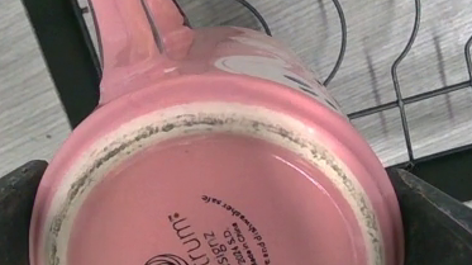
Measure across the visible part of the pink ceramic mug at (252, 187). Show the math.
Real size: about 7.3 cm
Endpoints: (57, 154), (397, 213)
Size in pixels = sqrt((397 - 57)^2 + (213 - 154)^2) = 345 px
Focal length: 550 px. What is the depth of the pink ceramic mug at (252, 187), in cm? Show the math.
Depth = focal length * real size / size in pixels = 550 * 7.3 / 345 = 11.6 cm
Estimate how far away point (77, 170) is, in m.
0.114
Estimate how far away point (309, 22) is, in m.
0.284
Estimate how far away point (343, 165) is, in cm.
11.1
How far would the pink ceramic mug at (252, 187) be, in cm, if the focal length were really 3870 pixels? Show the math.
Depth = focal length * real size / size in pixels = 3870 * 7.3 / 345 = 81.9 cm
